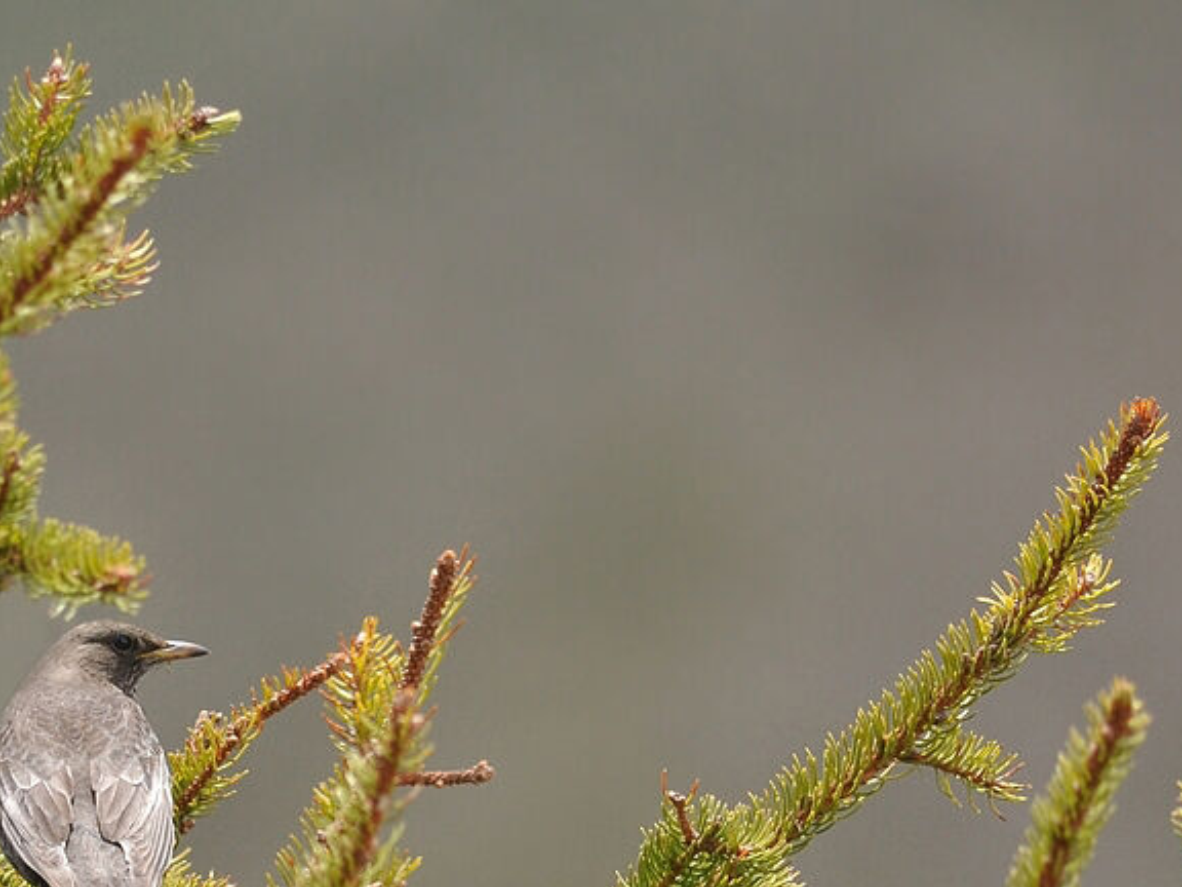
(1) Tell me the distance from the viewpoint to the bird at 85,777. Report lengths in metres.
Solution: 1.312 m.
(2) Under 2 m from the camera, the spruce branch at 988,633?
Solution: Yes.
